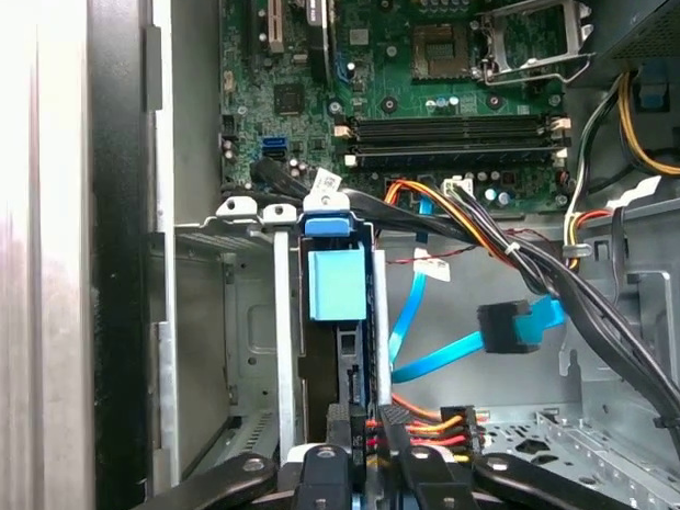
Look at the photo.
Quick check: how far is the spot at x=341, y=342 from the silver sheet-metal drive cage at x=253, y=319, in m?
The distance is about 0.162 m.
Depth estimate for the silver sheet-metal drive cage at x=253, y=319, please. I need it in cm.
Roughly 31.7 cm from the viewpoint.
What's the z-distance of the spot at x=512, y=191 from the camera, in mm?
About 305 mm.
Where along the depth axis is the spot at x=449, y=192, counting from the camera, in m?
It's roughly 0.284 m from the lens.
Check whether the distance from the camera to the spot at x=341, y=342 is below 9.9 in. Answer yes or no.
yes
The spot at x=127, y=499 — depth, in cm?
Around 14.4 cm.
